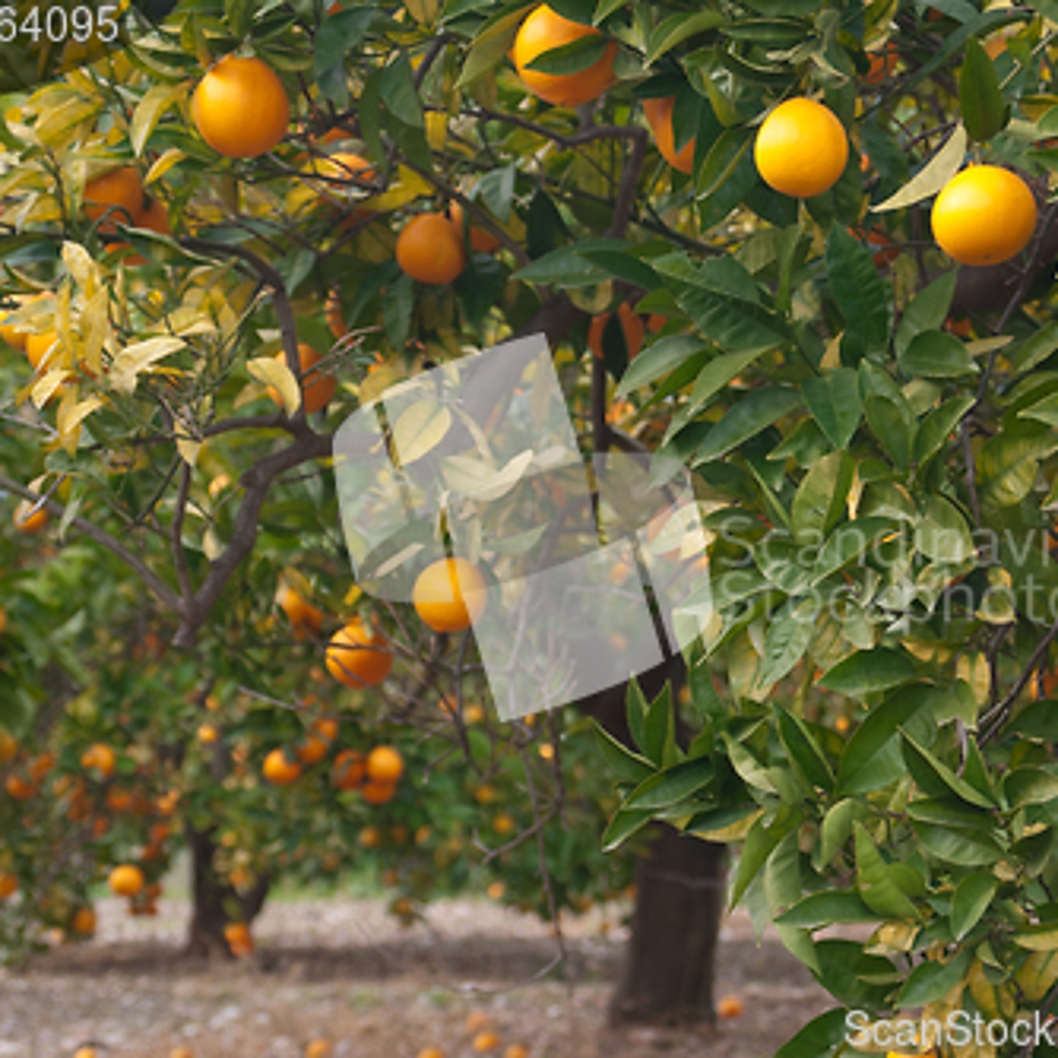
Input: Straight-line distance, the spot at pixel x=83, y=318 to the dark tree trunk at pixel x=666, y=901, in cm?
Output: 205.0 cm
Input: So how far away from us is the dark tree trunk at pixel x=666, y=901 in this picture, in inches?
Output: 118.3 in
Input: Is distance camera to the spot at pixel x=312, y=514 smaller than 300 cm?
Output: yep
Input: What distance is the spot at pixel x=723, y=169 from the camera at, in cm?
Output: 112.8 cm
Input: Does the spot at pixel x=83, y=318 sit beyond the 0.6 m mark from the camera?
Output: yep
